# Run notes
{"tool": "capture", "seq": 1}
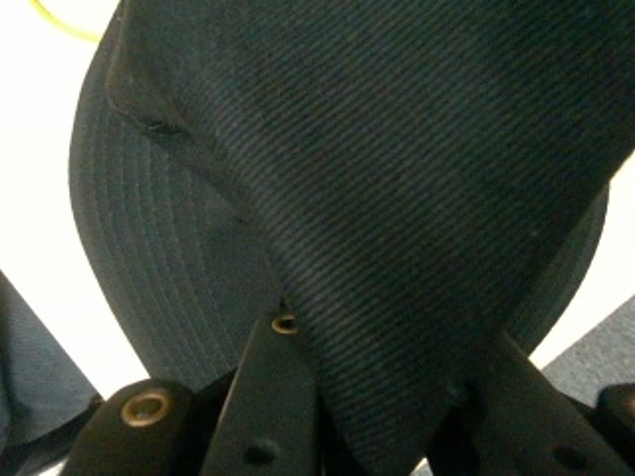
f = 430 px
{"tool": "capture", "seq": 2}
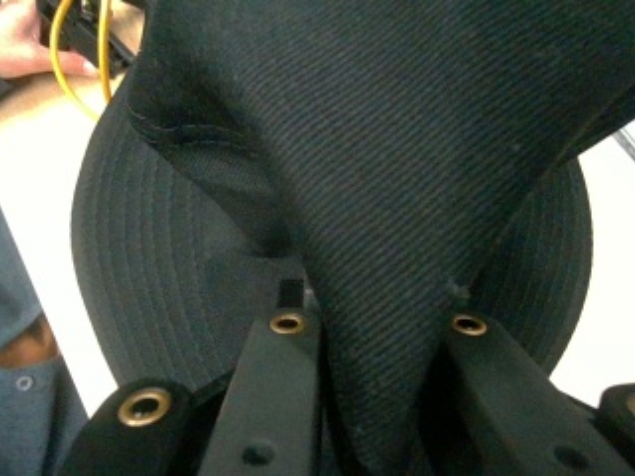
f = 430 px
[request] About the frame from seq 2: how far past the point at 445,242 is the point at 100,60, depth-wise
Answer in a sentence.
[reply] Measured from the camera, the point at 100,60 sits behind the point at 445,242 by 35.4 cm.
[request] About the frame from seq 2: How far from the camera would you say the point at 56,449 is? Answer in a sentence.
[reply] By my estimate, the point at 56,449 is 41.2 cm from the camera.
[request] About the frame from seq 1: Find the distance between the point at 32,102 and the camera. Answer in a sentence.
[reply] The point at 32,102 has a depth from the camera of 32.7 cm.
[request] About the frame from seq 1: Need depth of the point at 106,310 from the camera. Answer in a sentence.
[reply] From where the picture was taken, the point at 106,310 is about 32.8 cm away.
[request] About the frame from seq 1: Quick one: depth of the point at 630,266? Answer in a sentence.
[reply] By my estimate, the point at 630,266 is 31.8 cm from the camera.
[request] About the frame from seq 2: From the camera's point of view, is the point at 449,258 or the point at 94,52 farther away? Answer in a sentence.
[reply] When the point at 94,52 and the point at 449,258 are compared by camera distance, the farther is the point at 94,52.
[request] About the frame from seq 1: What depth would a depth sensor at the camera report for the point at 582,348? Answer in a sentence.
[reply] The point at 582,348 lies at roughly 98.7 cm from the camera.
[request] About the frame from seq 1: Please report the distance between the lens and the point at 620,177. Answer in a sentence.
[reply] Seen from the camera, the point at 620,177 lies at a depth of 31.7 cm.
